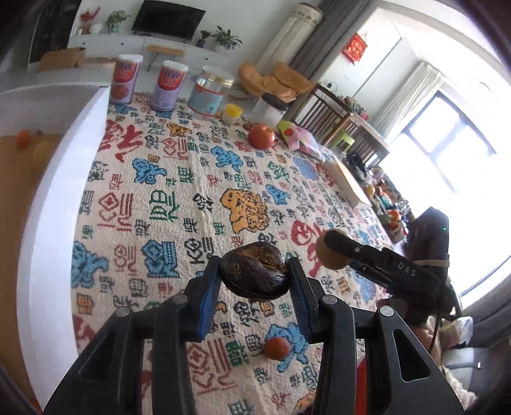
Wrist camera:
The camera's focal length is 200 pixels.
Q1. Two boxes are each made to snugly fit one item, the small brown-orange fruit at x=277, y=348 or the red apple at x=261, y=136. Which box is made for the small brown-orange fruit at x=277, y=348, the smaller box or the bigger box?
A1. The smaller box

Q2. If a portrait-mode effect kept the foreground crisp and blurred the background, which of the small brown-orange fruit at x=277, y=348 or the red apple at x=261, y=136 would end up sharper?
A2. The small brown-orange fruit

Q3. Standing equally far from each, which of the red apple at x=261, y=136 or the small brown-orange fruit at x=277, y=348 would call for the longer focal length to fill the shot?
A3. The small brown-orange fruit

